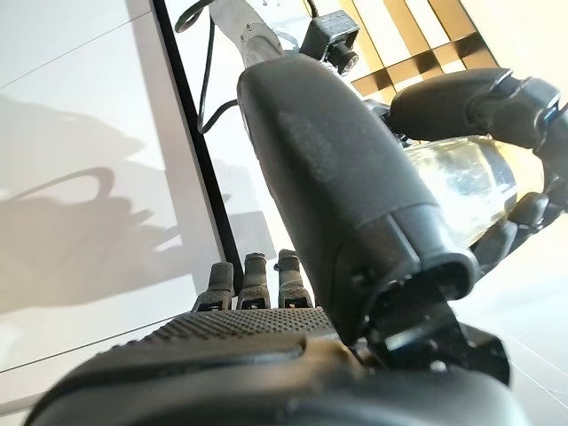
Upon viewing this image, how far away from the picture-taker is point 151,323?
0.34 m

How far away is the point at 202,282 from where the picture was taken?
334mm

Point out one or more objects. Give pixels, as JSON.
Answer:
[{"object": "bottle", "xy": [461, 173]}]
